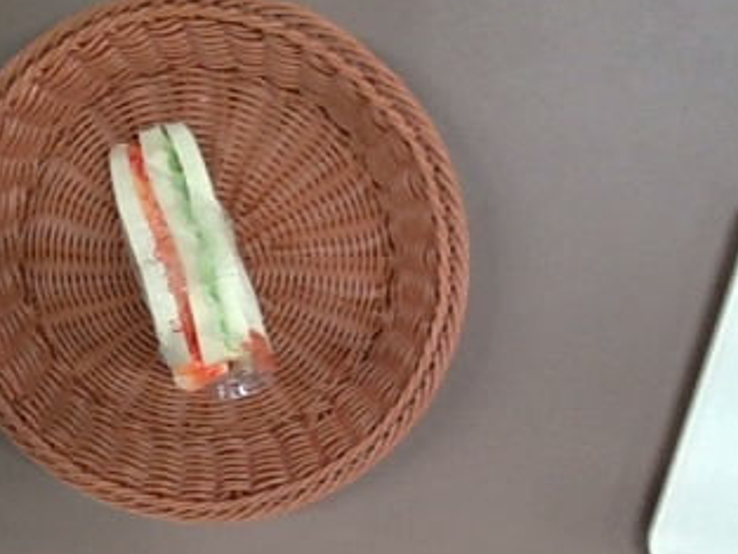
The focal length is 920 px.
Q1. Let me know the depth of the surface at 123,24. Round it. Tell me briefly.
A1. 48 cm, roughly.

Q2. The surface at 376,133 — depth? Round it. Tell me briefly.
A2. Roughly 51 cm.

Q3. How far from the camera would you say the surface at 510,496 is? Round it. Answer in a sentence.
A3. It's about 59 cm away.

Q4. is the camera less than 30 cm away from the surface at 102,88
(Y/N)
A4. N

